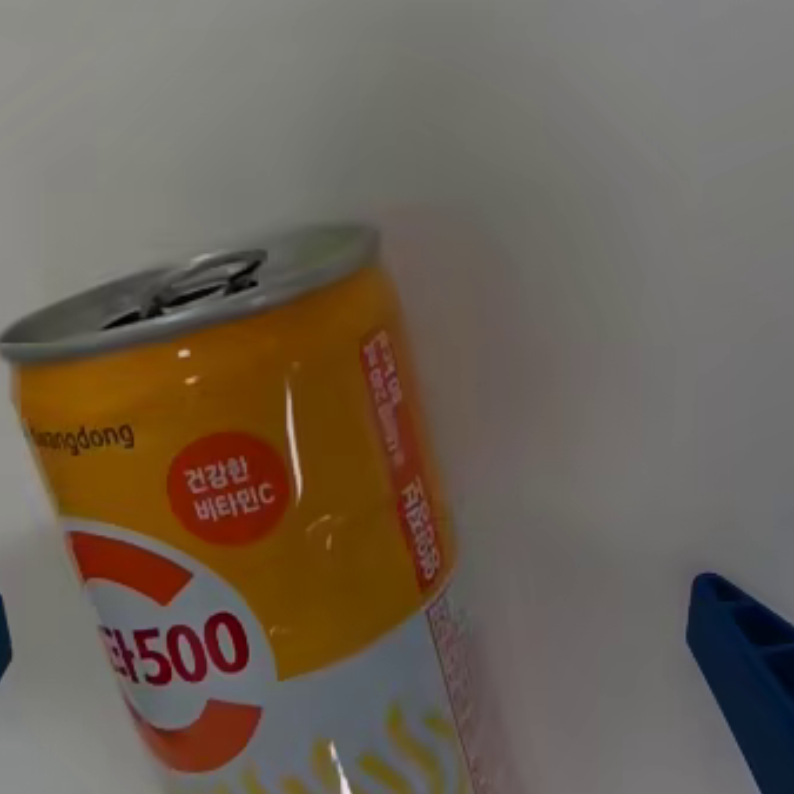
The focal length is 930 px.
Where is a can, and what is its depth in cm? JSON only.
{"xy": [301, 673], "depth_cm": 11.0}
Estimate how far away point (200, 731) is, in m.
0.11
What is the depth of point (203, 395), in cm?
10.0
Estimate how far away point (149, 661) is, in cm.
11.3
